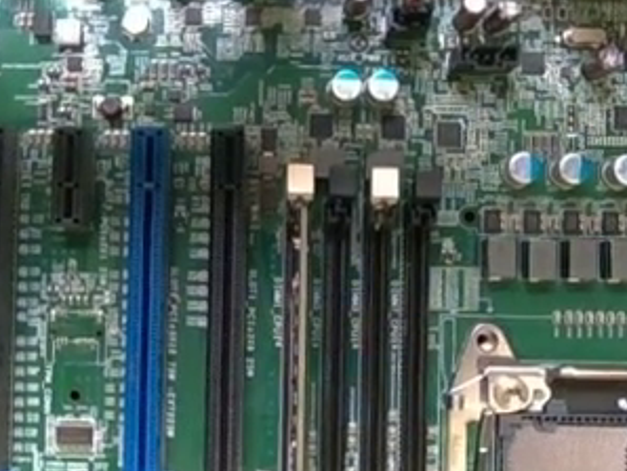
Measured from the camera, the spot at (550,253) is 8.5 inches away.
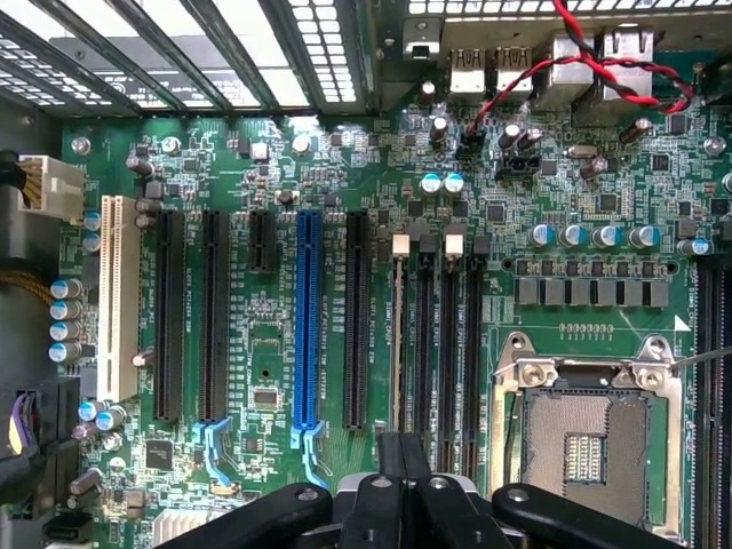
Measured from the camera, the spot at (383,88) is 7.6 inches away.
